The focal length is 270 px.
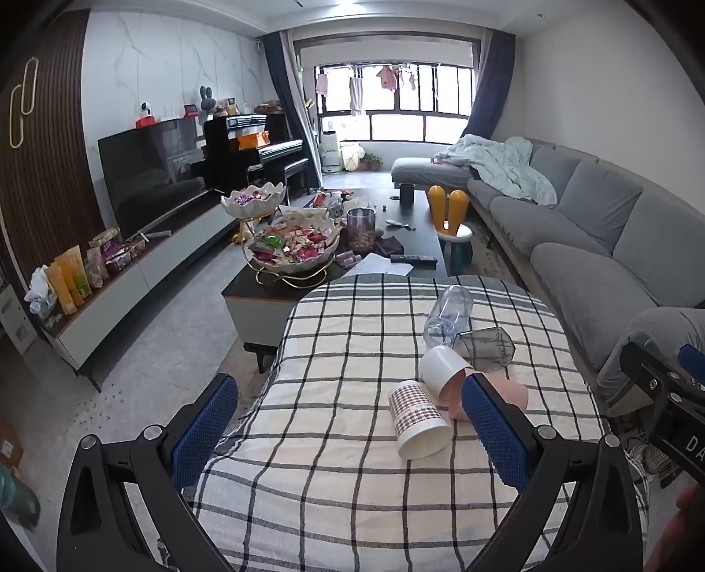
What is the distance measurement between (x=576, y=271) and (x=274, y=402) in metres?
1.11

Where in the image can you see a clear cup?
(447,317)

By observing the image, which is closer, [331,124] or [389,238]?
[389,238]

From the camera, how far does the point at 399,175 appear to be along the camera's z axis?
7.662ft

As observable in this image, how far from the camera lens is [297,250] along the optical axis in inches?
30.43

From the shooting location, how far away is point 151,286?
1.26m

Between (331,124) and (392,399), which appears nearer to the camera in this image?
(392,399)

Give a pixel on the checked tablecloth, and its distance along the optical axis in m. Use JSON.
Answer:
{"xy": [335, 484], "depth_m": 0.278}

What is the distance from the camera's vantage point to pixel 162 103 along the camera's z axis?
1.23 m

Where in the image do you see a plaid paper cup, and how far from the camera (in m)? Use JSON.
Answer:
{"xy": [419, 418], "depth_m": 0.287}

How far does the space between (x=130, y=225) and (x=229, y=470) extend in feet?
5.60

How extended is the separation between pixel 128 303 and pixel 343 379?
4.462ft

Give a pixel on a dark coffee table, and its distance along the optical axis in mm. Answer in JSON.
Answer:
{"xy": [273, 286], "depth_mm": 792}

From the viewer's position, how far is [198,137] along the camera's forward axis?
69.04 inches

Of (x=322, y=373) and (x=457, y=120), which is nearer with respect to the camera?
(x=322, y=373)

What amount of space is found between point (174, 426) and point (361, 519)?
0.29 m

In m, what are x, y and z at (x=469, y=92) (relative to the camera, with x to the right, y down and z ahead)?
(2.000, -3.445, 3.217)

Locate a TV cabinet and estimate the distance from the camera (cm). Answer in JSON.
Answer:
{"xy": [132, 273], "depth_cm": 110.1}

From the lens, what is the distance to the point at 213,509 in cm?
22.7

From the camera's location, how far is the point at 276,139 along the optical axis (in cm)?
292.3

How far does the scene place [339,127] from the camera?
403.1 cm

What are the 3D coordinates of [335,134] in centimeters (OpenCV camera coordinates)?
(-23.7, -279.5, 402.0)

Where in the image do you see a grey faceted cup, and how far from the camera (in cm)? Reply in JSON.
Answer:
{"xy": [485, 346], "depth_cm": 40.7}
